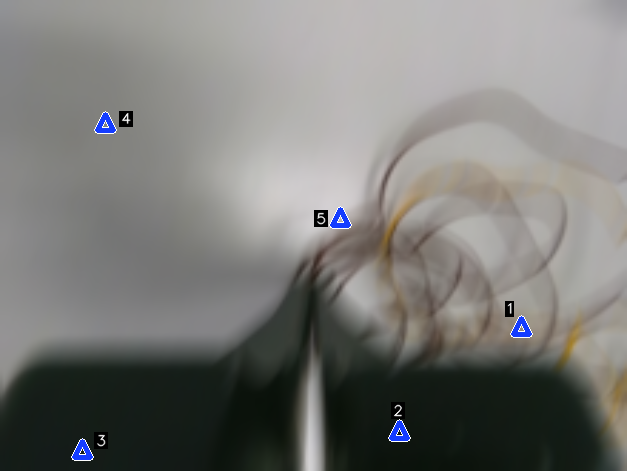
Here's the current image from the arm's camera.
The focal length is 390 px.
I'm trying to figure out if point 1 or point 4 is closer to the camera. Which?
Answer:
point 4
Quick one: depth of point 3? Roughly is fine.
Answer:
29 mm
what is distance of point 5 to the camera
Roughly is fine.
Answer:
161 mm
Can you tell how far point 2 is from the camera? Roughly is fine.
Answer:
30 mm
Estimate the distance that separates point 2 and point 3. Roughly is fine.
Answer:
25 mm
